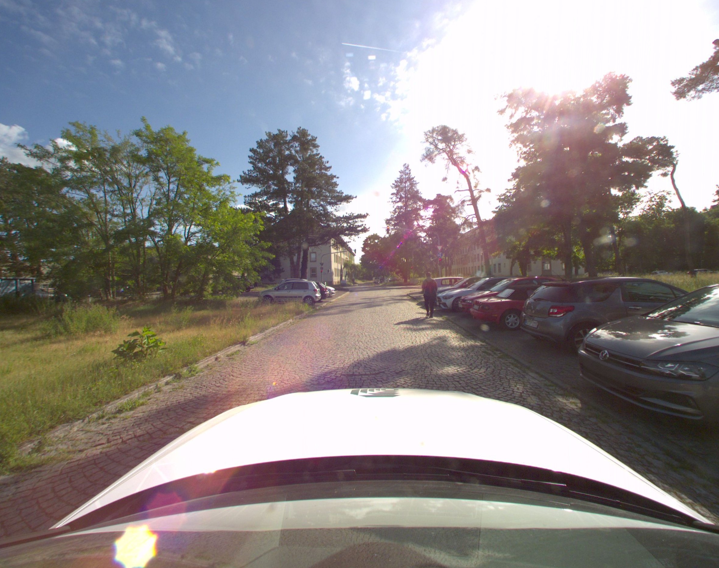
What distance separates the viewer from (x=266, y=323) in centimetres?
971

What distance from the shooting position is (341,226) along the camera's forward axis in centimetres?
3381

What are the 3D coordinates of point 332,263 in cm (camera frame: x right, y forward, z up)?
(-613, 6724, 459)

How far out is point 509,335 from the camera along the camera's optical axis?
24.5 ft

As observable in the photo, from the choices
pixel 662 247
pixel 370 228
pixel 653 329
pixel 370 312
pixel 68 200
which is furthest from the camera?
pixel 662 247

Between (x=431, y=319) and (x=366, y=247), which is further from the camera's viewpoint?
(x=366, y=247)

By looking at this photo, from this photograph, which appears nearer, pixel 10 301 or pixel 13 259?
pixel 10 301

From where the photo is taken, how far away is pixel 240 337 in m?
7.89

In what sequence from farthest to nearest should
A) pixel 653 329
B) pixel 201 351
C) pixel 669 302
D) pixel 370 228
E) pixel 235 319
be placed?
pixel 370 228, pixel 235 319, pixel 201 351, pixel 669 302, pixel 653 329

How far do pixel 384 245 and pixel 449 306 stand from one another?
170 feet

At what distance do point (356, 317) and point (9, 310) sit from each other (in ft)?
50.0

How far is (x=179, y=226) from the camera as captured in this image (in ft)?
56.6

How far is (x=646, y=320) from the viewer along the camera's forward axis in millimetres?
3626

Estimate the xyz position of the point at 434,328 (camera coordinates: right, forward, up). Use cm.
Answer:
(227, 884, -133)

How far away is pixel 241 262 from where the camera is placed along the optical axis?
18.1 m

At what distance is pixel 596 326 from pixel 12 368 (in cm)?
975

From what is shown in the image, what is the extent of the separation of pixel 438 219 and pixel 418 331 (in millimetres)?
49177

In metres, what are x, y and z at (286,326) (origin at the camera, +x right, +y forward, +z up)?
(-2.51, 10.39, -1.45)

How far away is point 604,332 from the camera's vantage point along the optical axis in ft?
12.2

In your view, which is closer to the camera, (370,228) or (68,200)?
(68,200)

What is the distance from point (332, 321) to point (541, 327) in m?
6.69

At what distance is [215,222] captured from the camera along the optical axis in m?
16.3

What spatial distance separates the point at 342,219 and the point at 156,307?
91.4 ft
